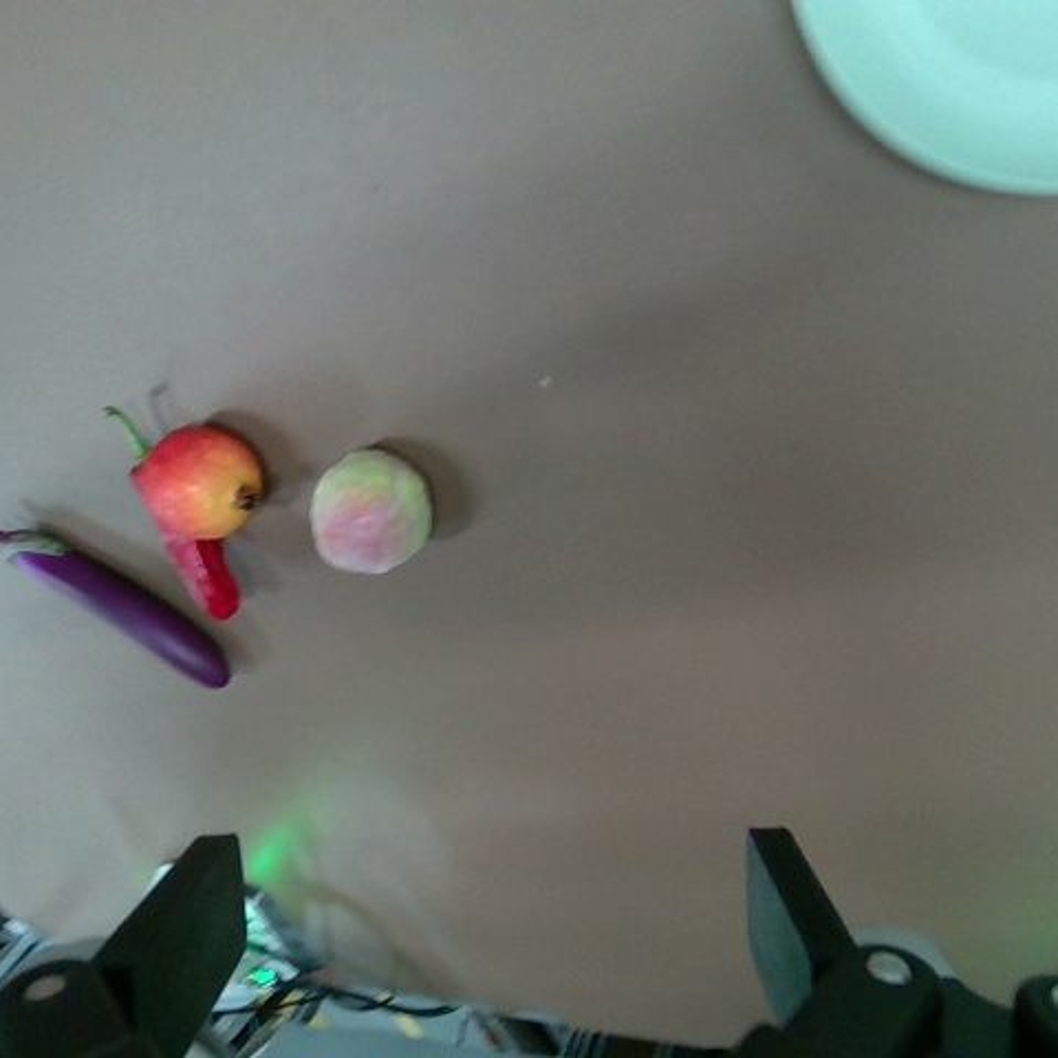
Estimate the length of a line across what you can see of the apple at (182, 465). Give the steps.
True size ≈ 7.3 cm
Edge pixels: (171, 533), (189, 426)
Apparent size = √((189 − 171)² + (533 − 426)²) = 109 px
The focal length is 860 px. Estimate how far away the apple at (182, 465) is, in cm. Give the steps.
Distance from the camera = focal length × true size ÷ apparent size = 860 × 7.3 ÷ 109 = 57.6 cm
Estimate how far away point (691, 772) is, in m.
0.629
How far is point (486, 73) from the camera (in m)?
0.407
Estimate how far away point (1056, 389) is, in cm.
39.4
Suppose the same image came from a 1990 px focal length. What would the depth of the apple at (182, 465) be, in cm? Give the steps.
Distance from the camera = focal length × true size ÷ apparent size = 1990 × 7.3 ÷ 109 = 133.3 cm
